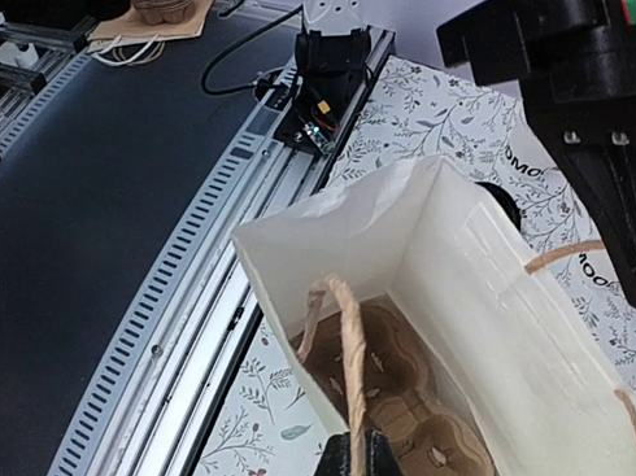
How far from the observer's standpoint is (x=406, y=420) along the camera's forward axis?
14.35 inches

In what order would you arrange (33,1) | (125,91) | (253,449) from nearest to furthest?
(253,449), (125,91), (33,1)

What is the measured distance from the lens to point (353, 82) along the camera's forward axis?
24.00 inches

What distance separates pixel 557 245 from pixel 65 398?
60.2 cm

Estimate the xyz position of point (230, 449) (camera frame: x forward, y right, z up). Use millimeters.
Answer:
(383, -85, -200)

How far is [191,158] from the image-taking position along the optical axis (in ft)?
1.804

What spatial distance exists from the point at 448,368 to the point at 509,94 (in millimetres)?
508

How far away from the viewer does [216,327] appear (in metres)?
0.442

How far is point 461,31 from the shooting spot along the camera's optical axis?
0.102m

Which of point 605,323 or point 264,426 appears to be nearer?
point 264,426

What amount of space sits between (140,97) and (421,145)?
1.362ft

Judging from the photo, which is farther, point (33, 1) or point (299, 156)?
point (33, 1)

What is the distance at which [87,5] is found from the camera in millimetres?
685

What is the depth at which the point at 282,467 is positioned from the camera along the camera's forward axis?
377mm

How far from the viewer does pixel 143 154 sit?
1.806ft

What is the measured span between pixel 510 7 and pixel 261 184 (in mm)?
466

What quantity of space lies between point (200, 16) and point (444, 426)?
28.65 inches

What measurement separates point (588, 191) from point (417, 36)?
0.677m

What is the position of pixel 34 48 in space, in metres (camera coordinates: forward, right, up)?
(0.659, -0.536, 0.344)

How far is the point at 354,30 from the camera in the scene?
456 millimetres

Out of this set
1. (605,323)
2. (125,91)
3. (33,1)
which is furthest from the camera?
(33,1)

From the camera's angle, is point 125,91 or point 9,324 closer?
point 9,324

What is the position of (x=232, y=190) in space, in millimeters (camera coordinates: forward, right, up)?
(528, -103, 58)
